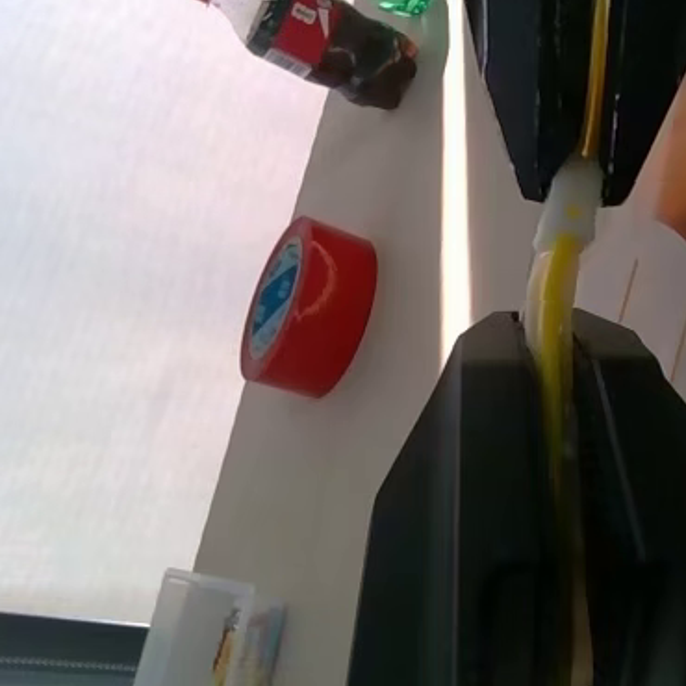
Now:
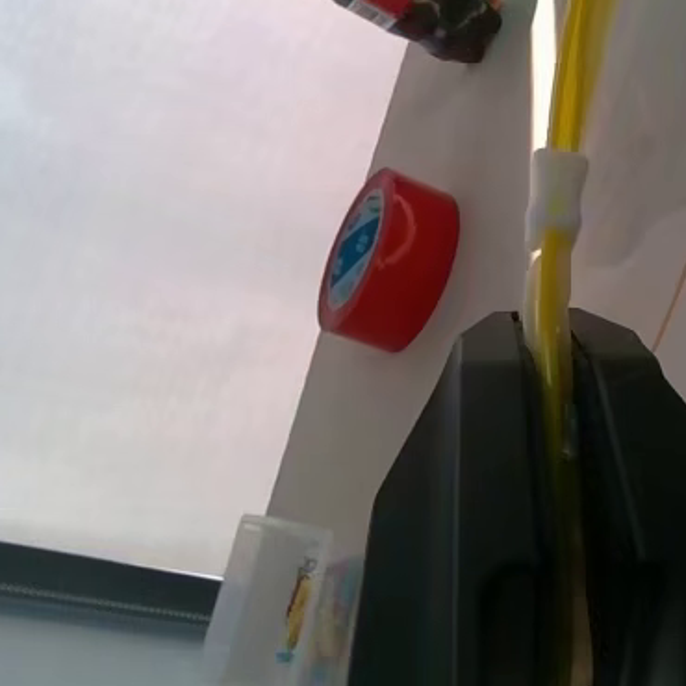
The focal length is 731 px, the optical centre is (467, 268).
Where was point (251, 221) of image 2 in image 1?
[177, 260]
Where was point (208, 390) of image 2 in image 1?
[135, 433]
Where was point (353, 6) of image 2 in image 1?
[268, 56]
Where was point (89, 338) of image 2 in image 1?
[8, 386]
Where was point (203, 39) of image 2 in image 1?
[123, 78]
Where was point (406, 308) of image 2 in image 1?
[327, 354]
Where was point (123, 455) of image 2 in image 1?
[45, 505]
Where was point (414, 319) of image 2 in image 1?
[335, 365]
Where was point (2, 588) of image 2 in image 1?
out of view
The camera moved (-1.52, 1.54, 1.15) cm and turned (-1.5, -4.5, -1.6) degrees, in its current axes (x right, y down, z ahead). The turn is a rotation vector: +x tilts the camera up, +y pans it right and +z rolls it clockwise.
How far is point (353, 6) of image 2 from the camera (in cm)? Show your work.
Match in image 1: (268, 56)
Lens distortion: small
With the camera's turn undone = (268, 56) rotated by (1.5, 4.5, 1.6) degrees = (333, 34)
Parallax in y = 34 - 6 = 28 px
Pixels from centre = 34 - 268 = -234 px
Depth = (focal length × move down - pixels from centre × move ahead) / parallax = (731 × 1.54 - (-234) × 1.15) / 28 = (1125.74 - (-269.1)) / 28 = 1394.84 / 28 = 49.8 cm
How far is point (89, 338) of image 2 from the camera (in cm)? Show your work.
Match in image 1: (8, 386)
Lens distortion: too large to triangulate
Depth ≈ 76.8 cm
